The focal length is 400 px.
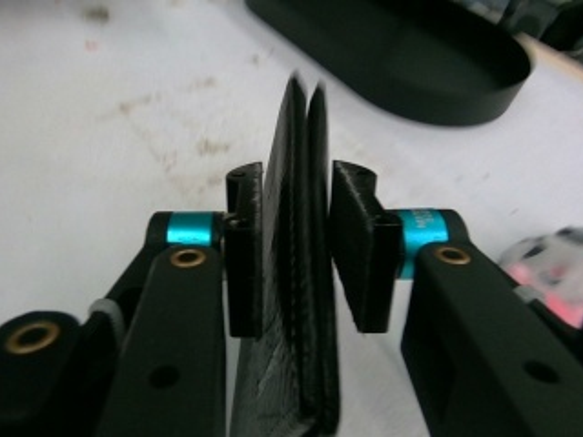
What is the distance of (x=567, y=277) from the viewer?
6.58 inches

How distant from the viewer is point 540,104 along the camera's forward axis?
0.337 metres

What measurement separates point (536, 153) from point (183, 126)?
252mm

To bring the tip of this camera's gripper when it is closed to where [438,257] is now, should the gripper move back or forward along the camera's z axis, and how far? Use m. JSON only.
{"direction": "back", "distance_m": 0.036}

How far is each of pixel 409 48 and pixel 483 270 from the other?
34.7 centimetres

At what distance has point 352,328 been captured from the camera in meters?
0.192

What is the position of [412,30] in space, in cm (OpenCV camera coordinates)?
(11.8, -18.4, 39.3)

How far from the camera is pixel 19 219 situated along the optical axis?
0.673 feet

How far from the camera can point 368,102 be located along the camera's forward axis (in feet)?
1.012

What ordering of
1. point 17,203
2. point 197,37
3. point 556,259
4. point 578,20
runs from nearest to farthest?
point 556,259, point 17,203, point 197,37, point 578,20

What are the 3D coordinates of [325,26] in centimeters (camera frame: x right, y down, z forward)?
(3.2, -18.4, 38.0)

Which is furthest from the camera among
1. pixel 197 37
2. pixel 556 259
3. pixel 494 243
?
pixel 197 37

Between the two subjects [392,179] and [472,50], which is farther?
[472,50]

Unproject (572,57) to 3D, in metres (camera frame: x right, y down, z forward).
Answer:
(0.999, -0.575, 1.469)

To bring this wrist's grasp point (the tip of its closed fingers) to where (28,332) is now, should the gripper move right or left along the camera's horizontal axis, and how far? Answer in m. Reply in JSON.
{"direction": "left", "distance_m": 0.041}

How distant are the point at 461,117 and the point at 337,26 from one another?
16.3 cm

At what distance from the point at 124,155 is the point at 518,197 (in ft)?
0.829

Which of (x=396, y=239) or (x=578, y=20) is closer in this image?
(x=396, y=239)

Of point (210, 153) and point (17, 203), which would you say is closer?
point (17, 203)

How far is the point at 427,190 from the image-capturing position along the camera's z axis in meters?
0.257

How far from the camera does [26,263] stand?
0.624 feet

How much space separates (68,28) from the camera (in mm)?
334

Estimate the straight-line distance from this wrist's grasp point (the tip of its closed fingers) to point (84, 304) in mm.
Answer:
125

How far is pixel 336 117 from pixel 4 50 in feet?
0.892

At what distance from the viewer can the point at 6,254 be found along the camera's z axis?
0.628 ft

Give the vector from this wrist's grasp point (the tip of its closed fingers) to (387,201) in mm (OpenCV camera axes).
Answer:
(57, -17, 133)
